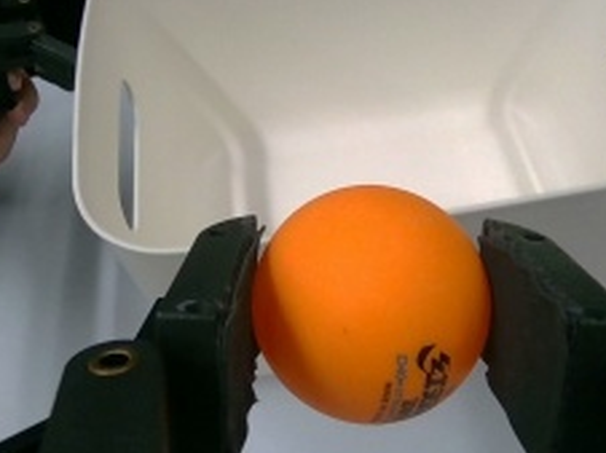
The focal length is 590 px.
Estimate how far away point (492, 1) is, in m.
0.337
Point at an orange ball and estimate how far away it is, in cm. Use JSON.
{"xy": [371, 282], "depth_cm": 7.2}
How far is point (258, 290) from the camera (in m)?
0.081
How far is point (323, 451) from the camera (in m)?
0.288
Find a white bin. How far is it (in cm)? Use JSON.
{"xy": [395, 44], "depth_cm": 35.2}
